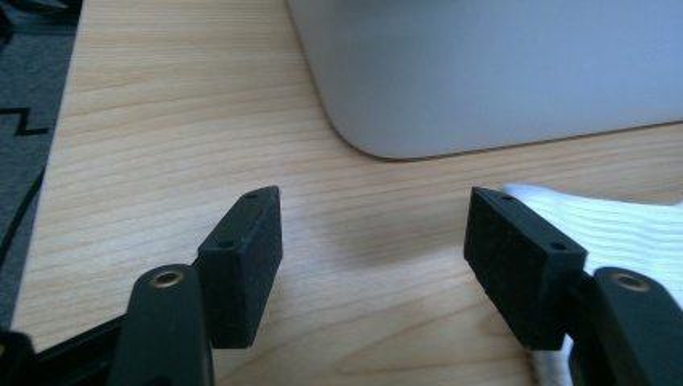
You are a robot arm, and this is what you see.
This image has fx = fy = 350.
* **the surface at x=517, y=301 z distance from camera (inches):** 3.3
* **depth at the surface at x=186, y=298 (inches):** 2.6
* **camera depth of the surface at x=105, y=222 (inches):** 6.6
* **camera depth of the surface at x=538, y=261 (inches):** 3.1
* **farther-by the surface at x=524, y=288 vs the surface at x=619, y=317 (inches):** 0.8
